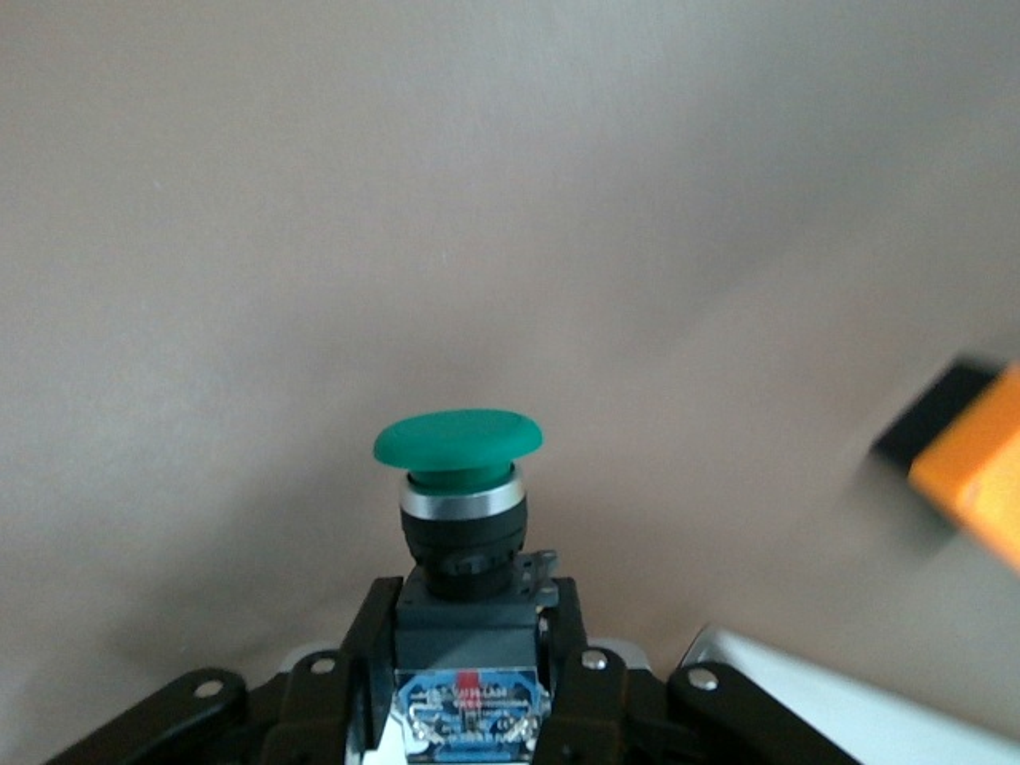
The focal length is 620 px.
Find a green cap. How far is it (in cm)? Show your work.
Position in the image: (455, 450)
Opposite edges: (375, 455), (536, 448)
Apparent size = √((536 − 375)² + (455 − 448)²) = 161 px
Physical size ≈ 3.7 cm
Depth = focal length × physical size ÷ apparent size = 620 × 3.7 ÷ 161 = 14.2 cm
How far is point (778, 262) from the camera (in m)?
0.312
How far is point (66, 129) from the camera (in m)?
0.261
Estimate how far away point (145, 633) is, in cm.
33.1
